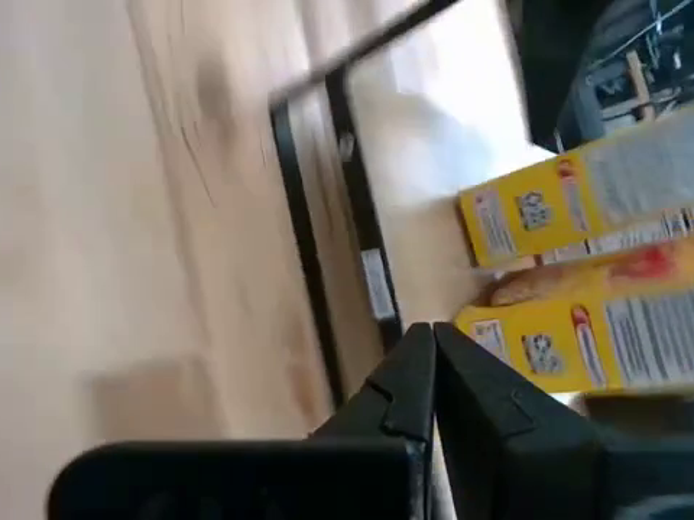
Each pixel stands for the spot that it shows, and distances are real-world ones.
the spot at (453,447) / the spot at (230,223) distance: 12.7 centimeters
the spot at (87,311) depth: 13.7 centimeters
farther of the spot at (230,223) and the spot at (339,230): the spot at (339,230)
real distance the spot at (272,285) to the spot at (339,230): 5.4 centimeters
